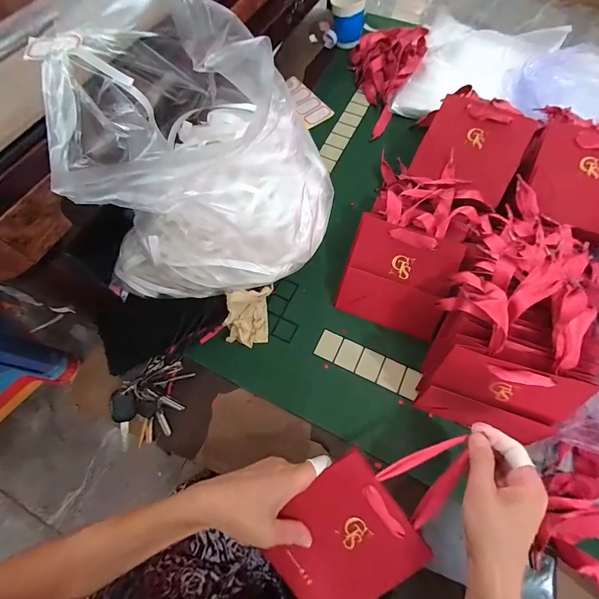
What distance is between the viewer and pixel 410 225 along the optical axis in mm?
480

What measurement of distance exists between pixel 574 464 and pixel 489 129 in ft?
1.508

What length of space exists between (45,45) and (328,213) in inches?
13.42

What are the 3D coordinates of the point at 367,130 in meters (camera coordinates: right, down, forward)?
(0.128, -0.317, 0.640)

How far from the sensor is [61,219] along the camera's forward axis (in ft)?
1.224

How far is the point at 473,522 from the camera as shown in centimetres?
30.9

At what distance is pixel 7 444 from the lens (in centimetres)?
89.6

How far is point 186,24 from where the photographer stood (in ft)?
0.876

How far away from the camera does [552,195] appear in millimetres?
493

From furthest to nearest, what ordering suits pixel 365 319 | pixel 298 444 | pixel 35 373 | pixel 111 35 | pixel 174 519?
pixel 35 373, pixel 365 319, pixel 298 444, pixel 111 35, pixel 174 519

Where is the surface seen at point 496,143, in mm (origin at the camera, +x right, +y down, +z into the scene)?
(291, -232, 509)

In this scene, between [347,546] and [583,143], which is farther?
[583,143]

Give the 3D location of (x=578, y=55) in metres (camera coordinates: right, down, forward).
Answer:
(0.476, -0.418, 0.587)

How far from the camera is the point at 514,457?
34.2cm

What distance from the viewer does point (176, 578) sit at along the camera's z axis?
0.440 m

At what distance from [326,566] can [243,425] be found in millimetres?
177

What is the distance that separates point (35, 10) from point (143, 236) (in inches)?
10.13

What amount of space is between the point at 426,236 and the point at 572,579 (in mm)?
412

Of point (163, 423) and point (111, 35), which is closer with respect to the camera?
point (111, 35)

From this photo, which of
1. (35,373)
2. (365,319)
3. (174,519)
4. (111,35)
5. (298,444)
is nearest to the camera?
(174,519)

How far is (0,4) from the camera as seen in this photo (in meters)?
0.374

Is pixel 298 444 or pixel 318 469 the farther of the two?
pixel 298 444

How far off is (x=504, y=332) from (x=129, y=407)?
0.453m
